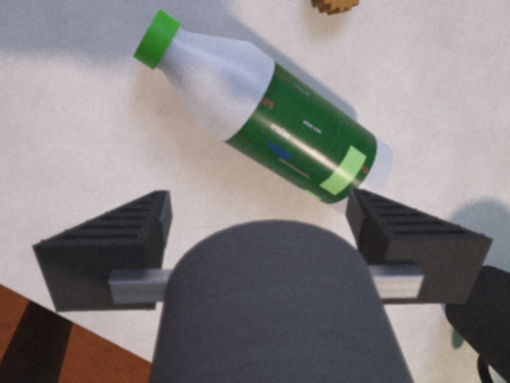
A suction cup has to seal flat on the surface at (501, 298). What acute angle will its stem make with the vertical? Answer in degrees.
85
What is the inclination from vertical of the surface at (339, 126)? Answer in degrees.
54
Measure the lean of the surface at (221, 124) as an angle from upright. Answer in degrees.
44
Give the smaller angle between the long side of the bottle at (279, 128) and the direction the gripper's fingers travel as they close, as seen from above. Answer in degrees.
33
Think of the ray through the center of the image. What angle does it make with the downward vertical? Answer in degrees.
23
